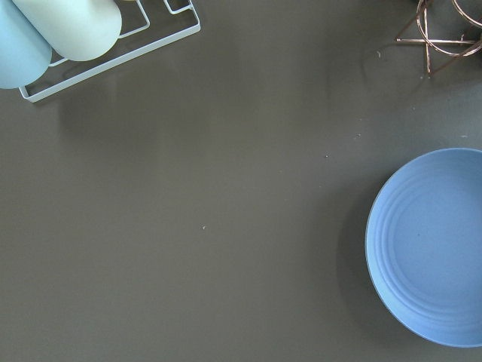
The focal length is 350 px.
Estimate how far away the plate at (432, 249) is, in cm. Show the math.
Actual size ≈ 20.7 cm
Edge pixels: (423, 154), (423, 337)
Size in pixels = 337 − 154 = 183 px
Distance from the camera = focal length × actual size / size in pixels = 350 × 20.7 / 183 = 39.6 cm
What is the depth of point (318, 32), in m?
0.438
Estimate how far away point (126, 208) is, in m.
0.413
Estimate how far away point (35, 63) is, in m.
0.330
